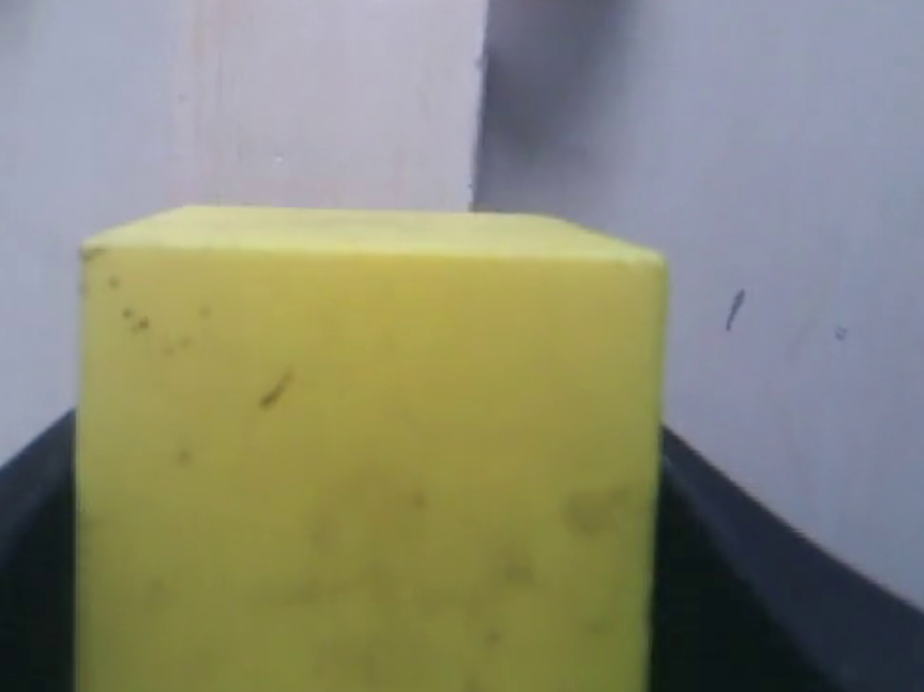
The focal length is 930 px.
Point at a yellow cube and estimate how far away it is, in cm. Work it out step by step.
Pixel: (371, 430)
Edge pixels: (78, 465), (656, 465)
Size in pixels = 656 - 78 = 578 px
Physical size ≈ 5.4 cm
Depth = focal length × physical size / size in pixels = 930 × 5.4 / 578 = 8.7 cm
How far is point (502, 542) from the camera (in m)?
0.087
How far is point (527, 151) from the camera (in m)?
0.307
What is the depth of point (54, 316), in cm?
33.2
